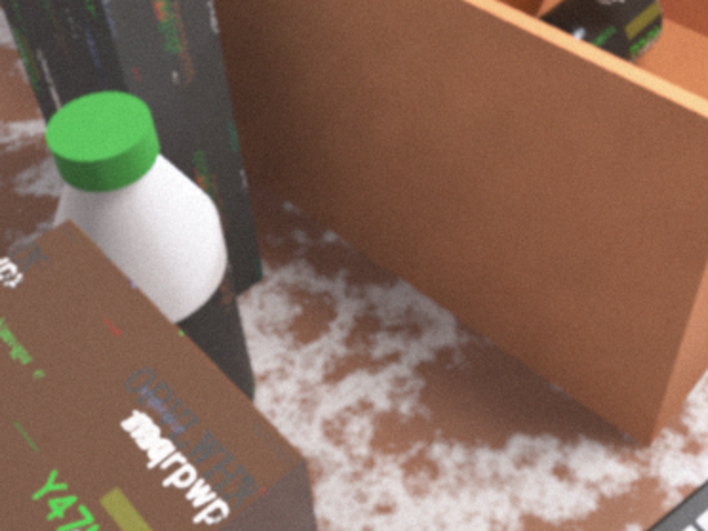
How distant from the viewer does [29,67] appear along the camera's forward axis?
1.348ft

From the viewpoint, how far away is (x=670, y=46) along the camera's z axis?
54.2cm

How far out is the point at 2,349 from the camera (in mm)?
231

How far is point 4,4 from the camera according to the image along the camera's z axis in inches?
15.26

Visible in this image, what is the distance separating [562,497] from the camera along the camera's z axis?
37.5 cm

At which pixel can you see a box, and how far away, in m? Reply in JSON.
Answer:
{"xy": [98, 501], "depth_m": 0.205}

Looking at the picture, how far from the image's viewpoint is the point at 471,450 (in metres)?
0.390

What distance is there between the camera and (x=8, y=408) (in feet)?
0.723
